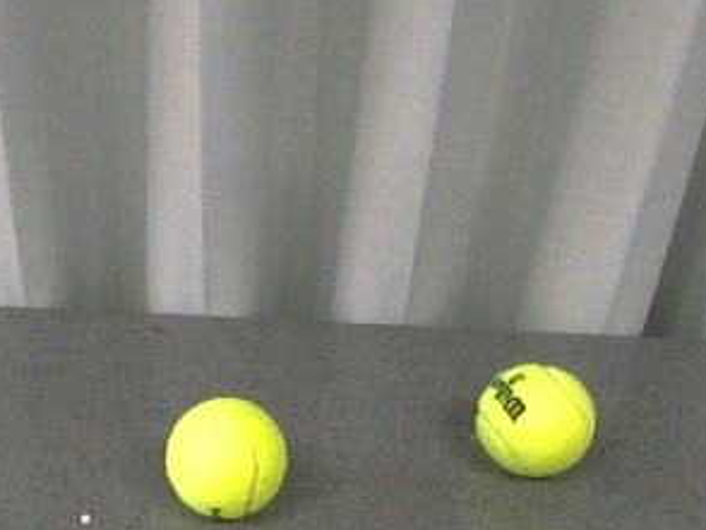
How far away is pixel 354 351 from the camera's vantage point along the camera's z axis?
0.723 metres

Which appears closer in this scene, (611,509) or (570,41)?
(611,509)

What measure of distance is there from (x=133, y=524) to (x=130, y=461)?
60 millimetres

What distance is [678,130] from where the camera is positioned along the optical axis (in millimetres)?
704

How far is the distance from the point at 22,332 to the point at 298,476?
257 millimetres

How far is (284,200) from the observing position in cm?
71.6

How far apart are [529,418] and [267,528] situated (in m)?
0.168

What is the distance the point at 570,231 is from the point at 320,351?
0.205 metres

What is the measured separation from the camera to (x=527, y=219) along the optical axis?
0.750 meters

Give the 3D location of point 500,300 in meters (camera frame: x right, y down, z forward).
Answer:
(0.114, 0.030, 0.780)

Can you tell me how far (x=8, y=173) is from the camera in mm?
664

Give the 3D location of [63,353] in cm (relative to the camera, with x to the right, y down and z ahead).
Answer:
(-20.7, 6.3, 66.8)

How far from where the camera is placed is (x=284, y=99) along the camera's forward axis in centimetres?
68.3

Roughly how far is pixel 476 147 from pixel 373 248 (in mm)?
102

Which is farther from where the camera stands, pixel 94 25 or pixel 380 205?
pixel 380 205

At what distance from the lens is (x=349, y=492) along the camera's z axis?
22.03 inches

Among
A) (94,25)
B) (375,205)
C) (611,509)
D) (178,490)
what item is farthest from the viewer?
(375,205)

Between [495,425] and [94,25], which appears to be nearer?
[495,425]

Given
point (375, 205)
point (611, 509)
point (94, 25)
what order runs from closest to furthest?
point (611, 509) < point (94, 25) < point (375, 205)

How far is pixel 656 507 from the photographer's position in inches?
23.05

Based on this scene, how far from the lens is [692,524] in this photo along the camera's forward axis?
0.575 metres

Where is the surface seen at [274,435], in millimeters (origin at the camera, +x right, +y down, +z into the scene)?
(-43, 93, 518)

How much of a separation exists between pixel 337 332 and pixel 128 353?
16.4cm
